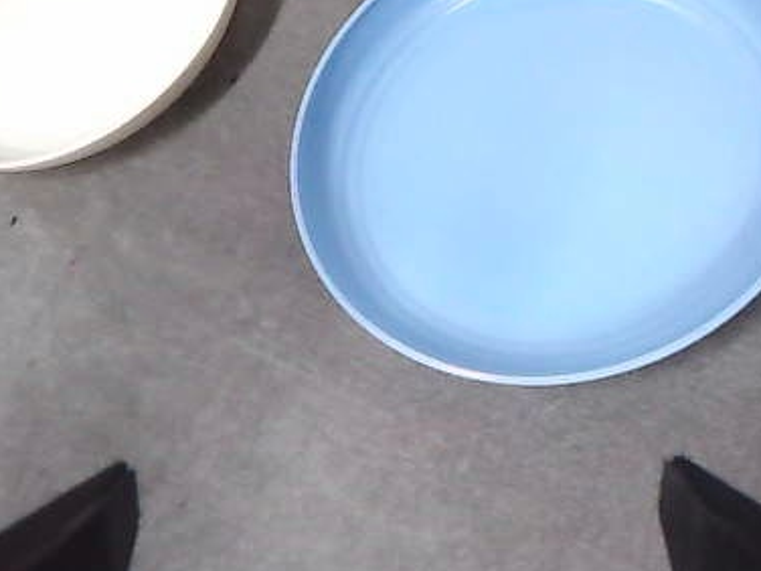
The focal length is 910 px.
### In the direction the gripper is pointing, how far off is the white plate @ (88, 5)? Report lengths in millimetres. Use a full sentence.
In the pointing direction, the distance still to close between the jaws and the white plate @ (88, 5) is 364 mm.

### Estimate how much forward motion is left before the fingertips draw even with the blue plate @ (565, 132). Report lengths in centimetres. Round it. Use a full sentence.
The along-axis distance from the fingertips to the blue plate @ (565, 132) works out to 25 cm.

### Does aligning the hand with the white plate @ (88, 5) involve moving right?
Nope.

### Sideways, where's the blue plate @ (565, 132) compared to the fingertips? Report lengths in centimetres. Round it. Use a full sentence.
Relative to the jaws, the side-to-side position of the blue plate @ (565, 132) is 7 cm right.

